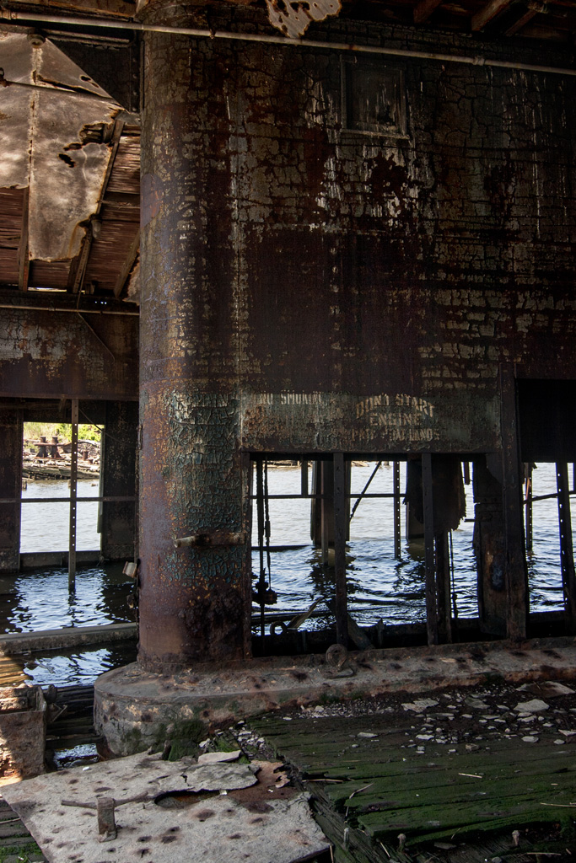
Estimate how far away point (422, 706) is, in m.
5.137
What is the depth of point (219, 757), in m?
4.402
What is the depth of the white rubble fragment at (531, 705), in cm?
504.7
